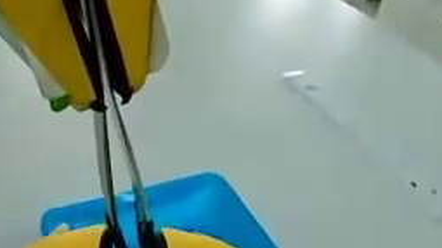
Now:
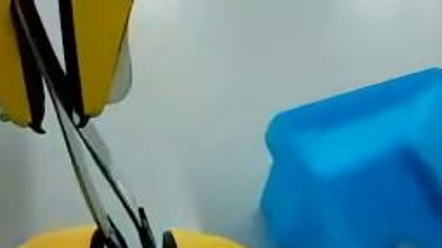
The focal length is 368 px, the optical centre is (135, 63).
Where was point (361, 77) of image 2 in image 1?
[166, 166]
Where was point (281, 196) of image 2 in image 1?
out of view
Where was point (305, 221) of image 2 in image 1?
out of view
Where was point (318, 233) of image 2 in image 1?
out of view
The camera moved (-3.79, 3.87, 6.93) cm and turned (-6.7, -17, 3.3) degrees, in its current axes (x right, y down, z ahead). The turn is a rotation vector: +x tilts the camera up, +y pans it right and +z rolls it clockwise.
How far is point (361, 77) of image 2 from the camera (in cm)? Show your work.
In image 1: (166, 166)
Lens distortion: too large to triangulate
Depth by eye: about 22.1 cm
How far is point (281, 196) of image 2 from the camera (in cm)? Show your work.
In image 1: out of view, so can't triangulate
Depth by eye: about 12.8 cm
